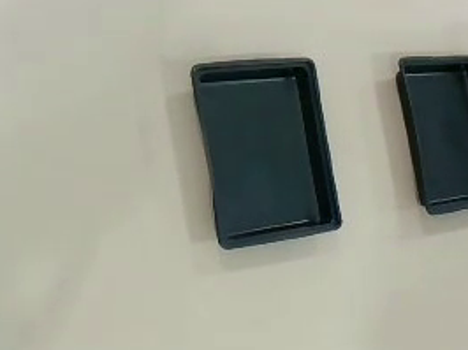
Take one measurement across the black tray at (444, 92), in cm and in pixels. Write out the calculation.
Physical span ≈ 18.7 cm
Edge pixels: (439, 59), (467, 206)
Apparent span = √((467 - 439)² + (206 - 59)²) = 150 px
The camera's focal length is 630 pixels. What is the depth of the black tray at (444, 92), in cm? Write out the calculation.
Depth = focal length × physical span / apparent span = 630 × 18.7 / 150 = 78.5 cm
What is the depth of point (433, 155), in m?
0.758
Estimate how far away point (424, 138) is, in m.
0.755
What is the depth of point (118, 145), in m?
0.613
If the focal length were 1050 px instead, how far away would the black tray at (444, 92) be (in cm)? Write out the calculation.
Depth = focal length × physical span / apparent span = 1050 × 18.7 / 150 = 130.9 cm
